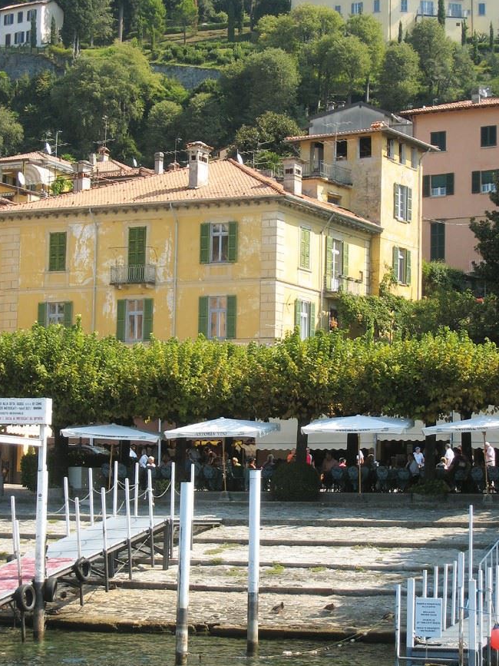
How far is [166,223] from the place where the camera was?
52.9m

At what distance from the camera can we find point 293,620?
1005 inches

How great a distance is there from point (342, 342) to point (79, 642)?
18.8m

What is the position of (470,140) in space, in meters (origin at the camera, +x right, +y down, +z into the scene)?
(11.53, -9.99, 77.44)

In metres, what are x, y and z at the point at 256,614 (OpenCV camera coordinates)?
(0.11, 4.38, 23.45)

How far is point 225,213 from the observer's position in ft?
171

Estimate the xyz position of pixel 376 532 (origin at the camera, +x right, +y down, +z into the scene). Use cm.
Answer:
(280, 440, 3305)

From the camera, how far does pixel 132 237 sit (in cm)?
5328

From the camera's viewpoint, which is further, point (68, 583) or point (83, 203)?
point (83, 203)

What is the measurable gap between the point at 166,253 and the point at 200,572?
24.7 m

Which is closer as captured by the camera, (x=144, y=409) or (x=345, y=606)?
(x=345, y=606)

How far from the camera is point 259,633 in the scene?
82.4 feet

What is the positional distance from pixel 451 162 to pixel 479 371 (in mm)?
40677

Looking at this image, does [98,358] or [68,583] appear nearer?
[68,583]

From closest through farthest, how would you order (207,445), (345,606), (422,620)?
(422,620), (345,606), (207,445)

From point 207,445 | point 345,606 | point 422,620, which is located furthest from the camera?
point 207,445

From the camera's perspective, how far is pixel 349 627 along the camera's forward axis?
24946mm

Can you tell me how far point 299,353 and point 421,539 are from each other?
9930 millimetres

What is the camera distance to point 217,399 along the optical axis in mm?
40861

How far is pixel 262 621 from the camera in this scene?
83.4 ft

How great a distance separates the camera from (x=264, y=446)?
159 feet

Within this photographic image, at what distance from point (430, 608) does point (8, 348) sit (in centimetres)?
2501

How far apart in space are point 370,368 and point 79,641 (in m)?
16.5
